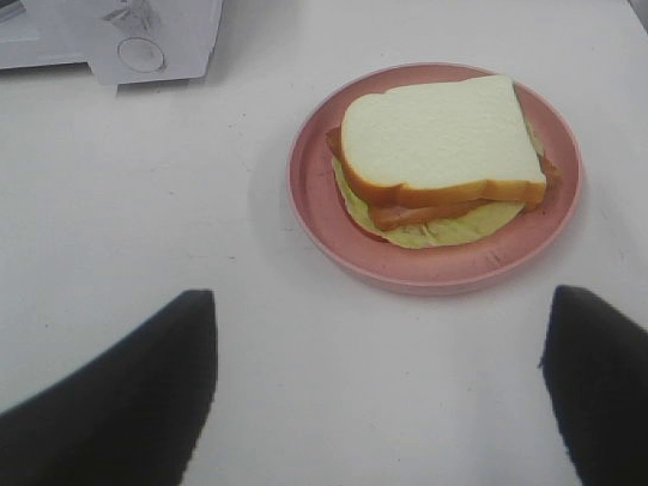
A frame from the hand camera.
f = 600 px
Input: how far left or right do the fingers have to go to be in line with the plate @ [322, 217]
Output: The left/right gap between the gripper fingers and the plate @ [322, 217] measures 1.4 inches left.
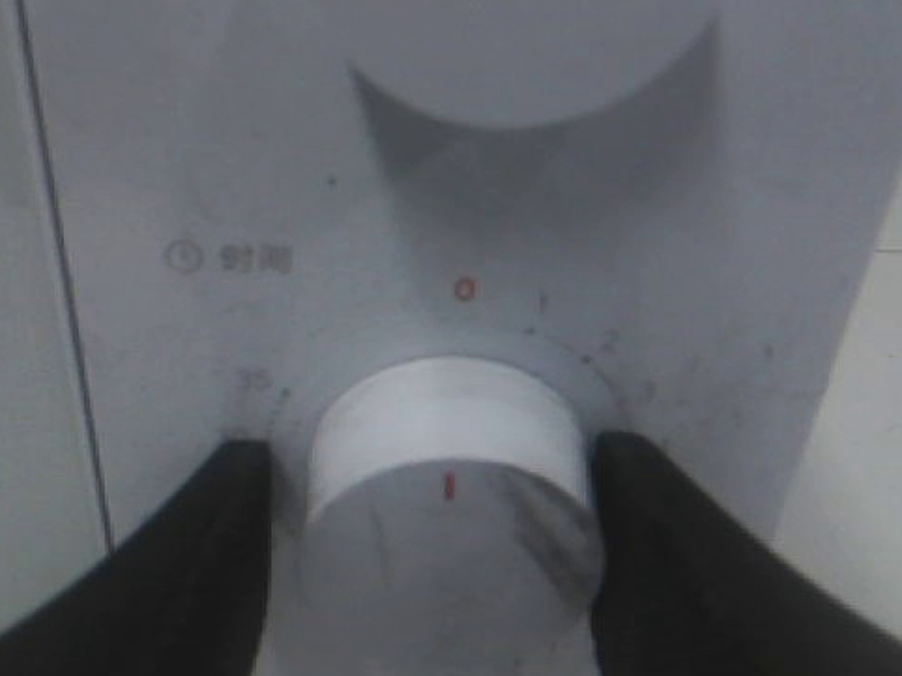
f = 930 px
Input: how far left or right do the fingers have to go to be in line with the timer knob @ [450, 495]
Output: The left/right gap between the gripper fingers and the timer knob @ [450, 495] measures 0.1 inches right.
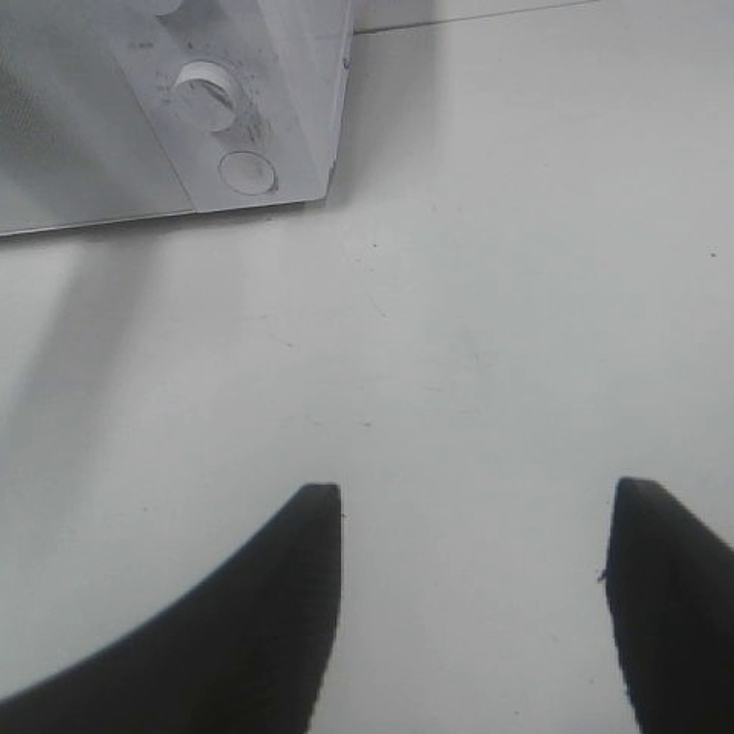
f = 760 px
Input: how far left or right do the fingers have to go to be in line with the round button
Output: The left/right gap between the gripper fingers and the round button measures 5.6 inches left.
